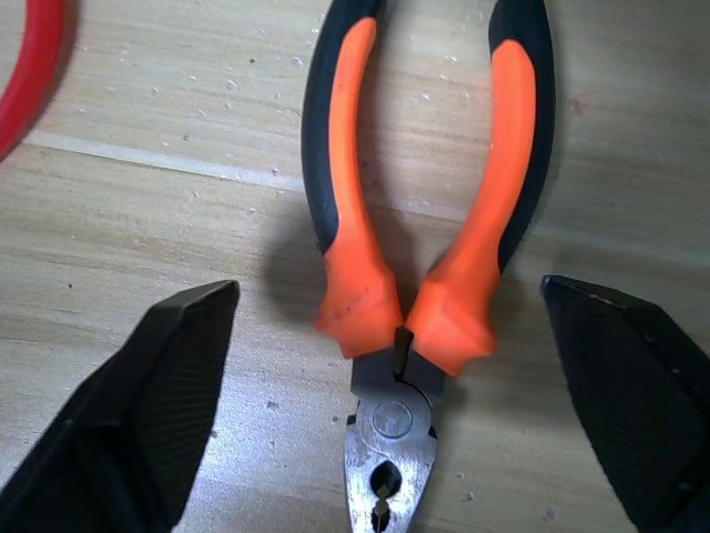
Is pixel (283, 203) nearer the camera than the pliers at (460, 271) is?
nope
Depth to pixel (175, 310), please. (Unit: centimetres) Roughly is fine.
Maybe 7 cm.
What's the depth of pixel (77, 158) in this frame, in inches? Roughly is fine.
Its depth is about 5 in.
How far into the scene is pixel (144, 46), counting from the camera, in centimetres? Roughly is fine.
I'd estimate 12 cm.
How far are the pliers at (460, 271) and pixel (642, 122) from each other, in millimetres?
Estimated: 66 mm.
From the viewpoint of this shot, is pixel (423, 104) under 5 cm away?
nope
